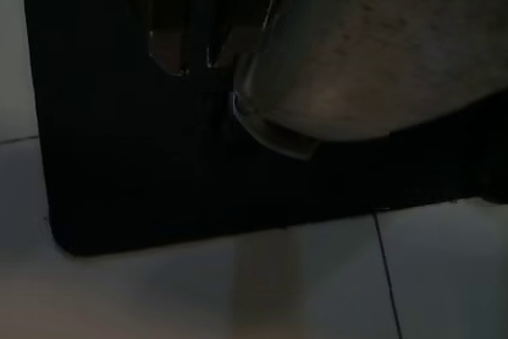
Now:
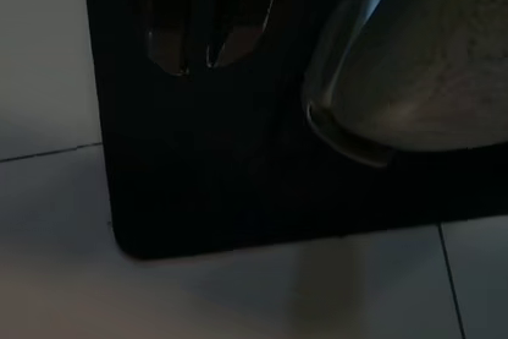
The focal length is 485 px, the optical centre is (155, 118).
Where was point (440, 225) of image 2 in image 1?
[376, 215]
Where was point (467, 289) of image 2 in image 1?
[401, 277]
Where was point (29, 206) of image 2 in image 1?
out of view
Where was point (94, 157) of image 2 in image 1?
[30, 150]
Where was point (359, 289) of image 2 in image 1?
[299, 280]
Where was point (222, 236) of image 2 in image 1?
[163, 230]
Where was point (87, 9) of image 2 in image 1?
out of view
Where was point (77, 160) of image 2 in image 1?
[12, 154]
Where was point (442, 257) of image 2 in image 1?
[378, 246]
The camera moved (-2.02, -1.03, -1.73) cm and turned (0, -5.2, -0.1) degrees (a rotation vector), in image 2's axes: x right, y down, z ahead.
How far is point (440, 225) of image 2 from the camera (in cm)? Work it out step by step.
In image 1: (376, 215)
Lens distortion: small
With the camera's turn undone = (376, 215) rotated by (0, 5.2, 0.1) degrees = (431, 220)
Shift in x = 431 - 440 = -9 px, too small to triangulate
Depth by eye ≈ 52.9 cm
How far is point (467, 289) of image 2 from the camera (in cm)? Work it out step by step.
In image 1: (401, 277)
Lens distortion: small
With the camera's turn undone = (401, 277) rotated by (0, 5.2, 0.1) degrees = (459, 286)
Shift in x = 459 - 467 = -8 px, too small to triangulate
Depth by eye ≈ 51.8 cm
